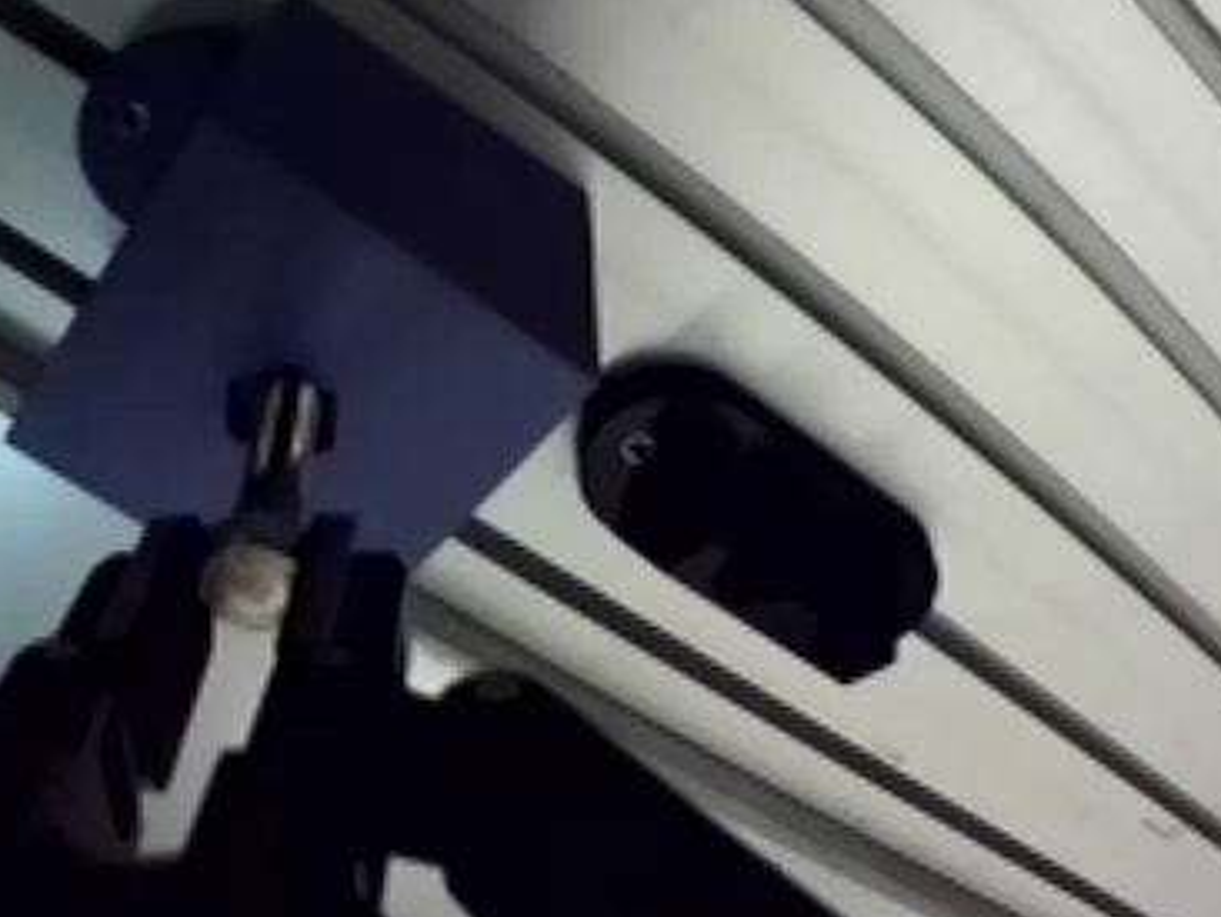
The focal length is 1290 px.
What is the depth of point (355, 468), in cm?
21.5
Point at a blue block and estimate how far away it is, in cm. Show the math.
Pixel: (361, 238)
Edge pixels: (145, 214), (524, 451)
Span in pixels = √((524 − 145)² + (451 − 214)²) = 447 px
Physical span ≈ 7.2 cm
Distance = focal length × physical span ÷ span in pixels = 1290 × 7.2 ÷ 447 = 20.8 cm
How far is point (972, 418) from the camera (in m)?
0.295
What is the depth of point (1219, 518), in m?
0.300
